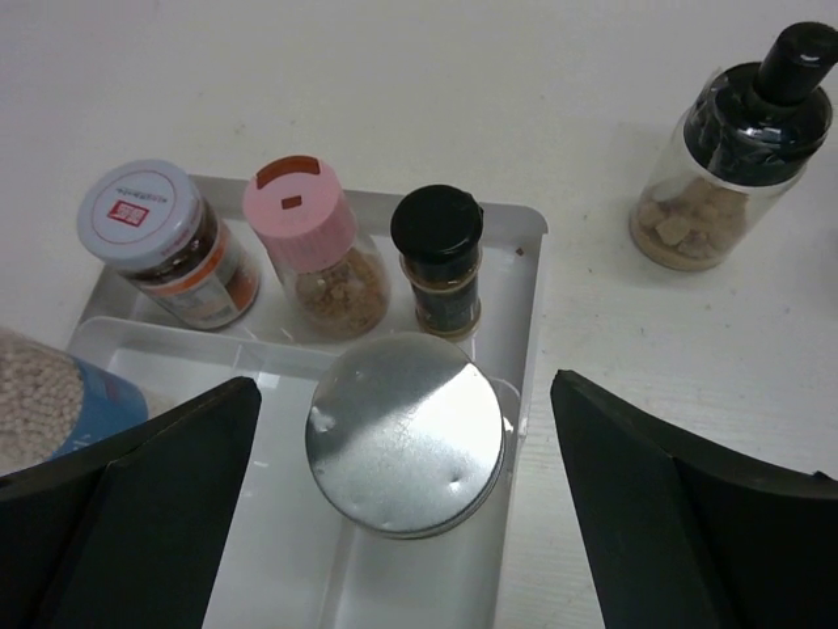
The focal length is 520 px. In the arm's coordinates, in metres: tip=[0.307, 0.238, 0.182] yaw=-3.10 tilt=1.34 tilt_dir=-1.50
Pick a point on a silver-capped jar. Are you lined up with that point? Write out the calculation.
Silver-capped jar: at (406, 418)
Spot straight below the gripper: (404, 385)
Offset right in the image ≈ 0.001 m
Offset up in the image ≈ -0.009 m
Image right, in the arm's axes = (cos(yaw), sin(yaw)) = (cos(-3.10), sin(-3.10)) = (-0.999, -0.042)
Image up, in the arm's axes = (-sin(yaw), cos(yaw)) = (0.042, -0.999)
Move = offset right × image right + offset up × image up = 0.001 × (-0.999, -0.042) + (-0.009) × (0.042, -0.999) = (-0.001, 0.009) m
Goal = tip + move = (0.307, 0.238) + (-0.001, 0.009) = (0.306, 0.247) m
Length of the move = √((-0.001)² + 0.009²) = 0.009 m
Lined up (within 0.02 m)? 0.009 < 0.02, so yes
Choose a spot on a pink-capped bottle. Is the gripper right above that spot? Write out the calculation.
Pink-capped bottle: at (327, 262)
Spot straight below the gripper: (404, 385)
Offset right in the image ≈ -0.049 m
Offset up in the image ≈ 0.089 m
Image right, in the arm's axes = (cos(yaw), sin(yaw)) = (cos(-3.10), sin(-3.10)) = (-0.999, -0.042)
Image up, in the arm's axes = (-sin(yaw), cos(yaw)) = (0.042, -0.999)
Move = offset right × image right + offset up × image up = -0.049 × (-0.999, -0.042) + 0.089 × (0.042, -0.999) = (0.053, -0.087) m
Goal = tip + move = (0.307, 0.238) + (0.053, -0.087) = (0.360, 0.151) m
Length of the move = √(0.053² + (-0.087)²) = 0.102 m
Lined up (within 0.02 m)? 0.102 ≥ 0.02, so no
